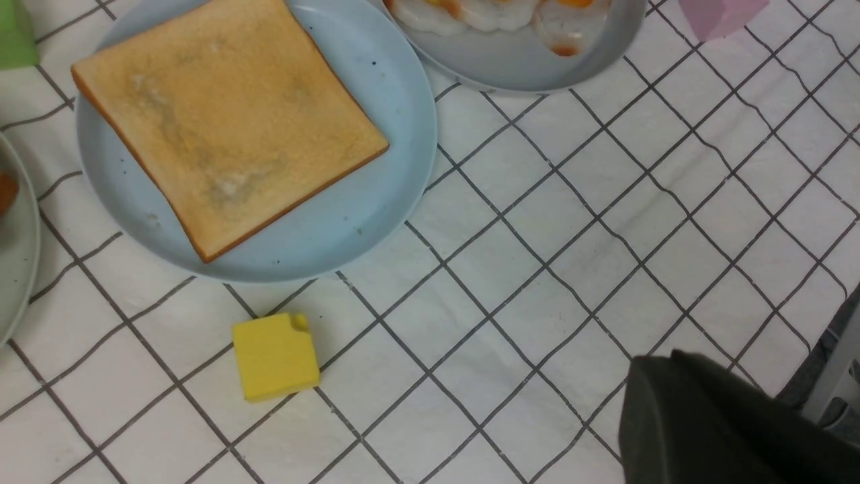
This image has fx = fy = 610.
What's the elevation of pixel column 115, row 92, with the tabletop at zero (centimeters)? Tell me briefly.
Its height is 3 cm.

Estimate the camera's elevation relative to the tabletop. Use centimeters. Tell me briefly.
The camera is at 33 cm.

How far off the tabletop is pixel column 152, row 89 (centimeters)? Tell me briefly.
It's 3 cm up.

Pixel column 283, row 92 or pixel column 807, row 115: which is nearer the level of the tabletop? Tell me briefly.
Pixel column 807, row 115 is lower.

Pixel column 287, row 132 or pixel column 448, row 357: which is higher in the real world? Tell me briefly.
It's pixel column 287, row 132.

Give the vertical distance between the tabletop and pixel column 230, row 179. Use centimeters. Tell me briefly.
Its height is 2 cm.

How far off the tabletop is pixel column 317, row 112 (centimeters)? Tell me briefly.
It's 2 cm up.

